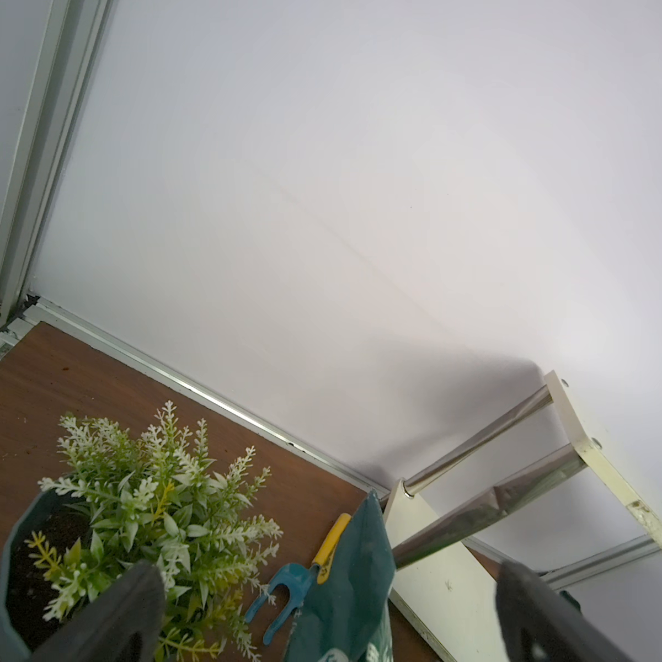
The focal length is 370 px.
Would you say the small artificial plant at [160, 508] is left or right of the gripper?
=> left
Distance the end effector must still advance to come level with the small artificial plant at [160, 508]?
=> approximately 3.5 inches
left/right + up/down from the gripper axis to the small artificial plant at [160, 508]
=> 3.7 inches to the left and 3.3 inches down
